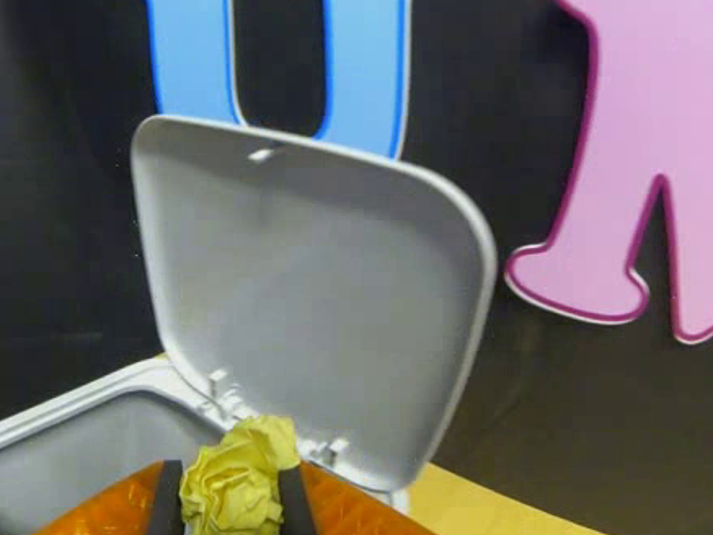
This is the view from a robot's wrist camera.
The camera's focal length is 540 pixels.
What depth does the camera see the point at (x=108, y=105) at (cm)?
The camera is 53 centimeters from the point at (x=108, y=105).

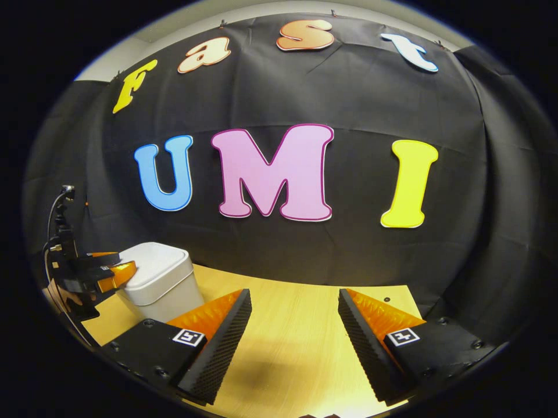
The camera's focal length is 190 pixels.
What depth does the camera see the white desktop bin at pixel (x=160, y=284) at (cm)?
The camera is 31 centimeters from the white desktop bin at pixel (x=160, y=284).

